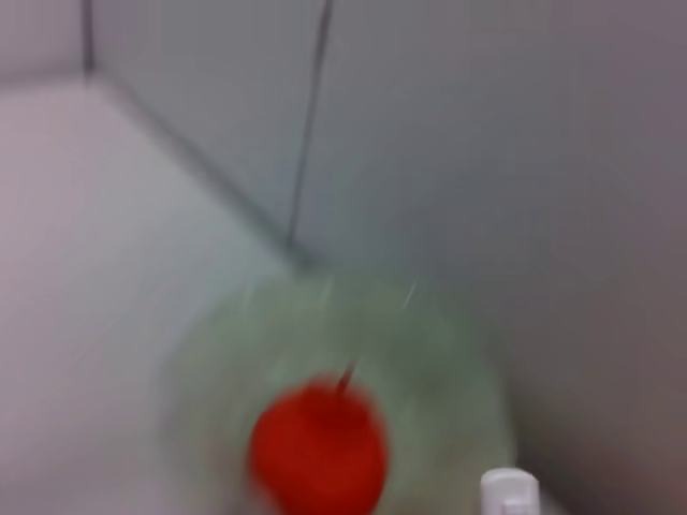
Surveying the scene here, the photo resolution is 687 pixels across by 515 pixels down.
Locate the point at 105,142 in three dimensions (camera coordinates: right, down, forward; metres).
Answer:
(-0.262, -0.125, 0.701)

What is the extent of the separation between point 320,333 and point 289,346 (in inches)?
1.02

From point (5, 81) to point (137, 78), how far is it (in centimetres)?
16.1

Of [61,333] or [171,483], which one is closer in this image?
[171,483]

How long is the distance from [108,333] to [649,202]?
1.261 feet

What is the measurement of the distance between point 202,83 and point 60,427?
1.160ft

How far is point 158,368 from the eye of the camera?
0.48 meters

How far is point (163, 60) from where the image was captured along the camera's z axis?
679mm

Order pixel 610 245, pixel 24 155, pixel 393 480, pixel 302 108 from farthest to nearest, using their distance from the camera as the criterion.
pixel 24 155
pixel 302 108
pixel 393 480
pixel 610 245

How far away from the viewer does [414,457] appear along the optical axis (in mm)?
450

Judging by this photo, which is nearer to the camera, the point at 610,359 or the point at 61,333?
the point at 610,359

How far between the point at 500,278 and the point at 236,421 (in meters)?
0.20

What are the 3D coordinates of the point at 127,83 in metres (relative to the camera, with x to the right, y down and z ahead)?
(-0.258, -0.203, 0.756)

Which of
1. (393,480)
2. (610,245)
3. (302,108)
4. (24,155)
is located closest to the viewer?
(610,245)

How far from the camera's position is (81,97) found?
764 millimetres

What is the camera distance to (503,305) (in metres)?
0.44

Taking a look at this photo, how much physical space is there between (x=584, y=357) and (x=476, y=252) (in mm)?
97

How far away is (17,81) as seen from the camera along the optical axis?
76.7 cm

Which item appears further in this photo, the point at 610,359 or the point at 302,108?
the point at 302,108

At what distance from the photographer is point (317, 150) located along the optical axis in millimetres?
536

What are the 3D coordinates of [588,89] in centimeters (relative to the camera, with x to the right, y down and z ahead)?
(12.7, -9.0, 34.9)

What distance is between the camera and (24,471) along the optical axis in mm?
399

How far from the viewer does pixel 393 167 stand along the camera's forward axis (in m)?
0.48
